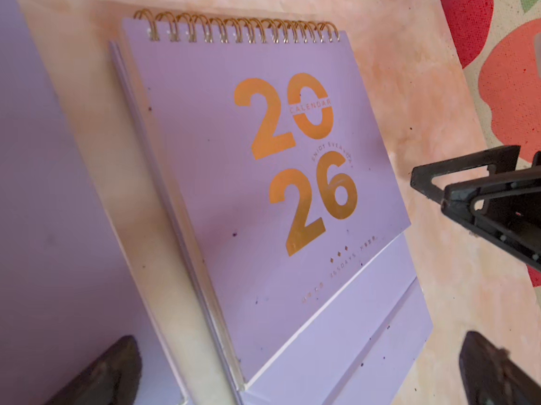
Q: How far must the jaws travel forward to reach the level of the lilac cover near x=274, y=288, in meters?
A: 0.037
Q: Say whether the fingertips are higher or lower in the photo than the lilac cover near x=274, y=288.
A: lower
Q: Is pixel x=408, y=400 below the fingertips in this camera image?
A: yes
